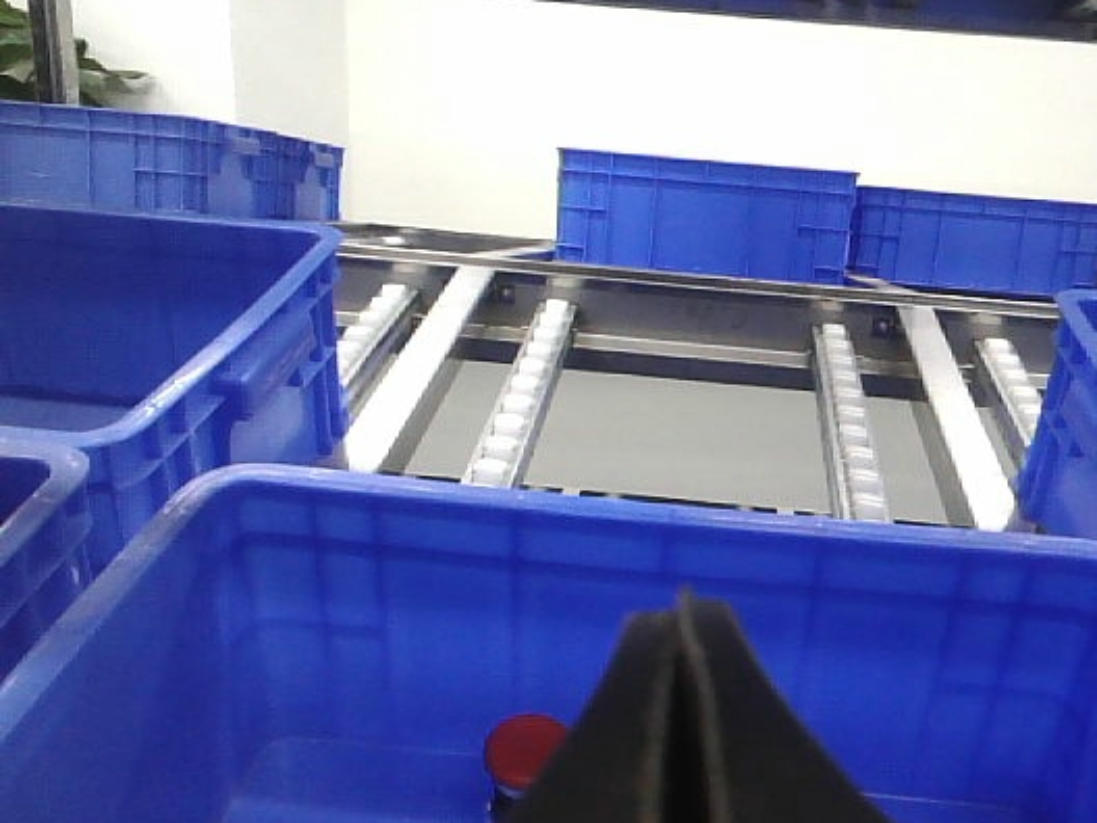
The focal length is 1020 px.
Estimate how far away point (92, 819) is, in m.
0.379
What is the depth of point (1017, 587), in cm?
46.4
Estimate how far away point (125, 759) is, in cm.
40.0
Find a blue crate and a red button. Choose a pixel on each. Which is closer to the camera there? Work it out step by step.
Blue crate: pixel (169, 343), depth: about 79.9 cm
Red button: pixel (524, 740), depth: about 44.9 cm
Depths: 44.9 < 79.9
Answer: red button
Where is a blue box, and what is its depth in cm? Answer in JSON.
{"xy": [44, 495], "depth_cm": 44.1}
